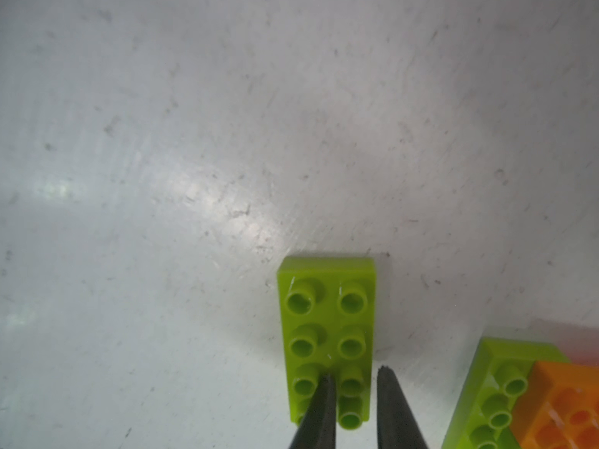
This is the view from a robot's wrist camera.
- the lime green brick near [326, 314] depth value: 0.082 m
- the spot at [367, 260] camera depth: 0.086 m
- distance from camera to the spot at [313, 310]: 0.082 m
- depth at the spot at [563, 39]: 0.065 m
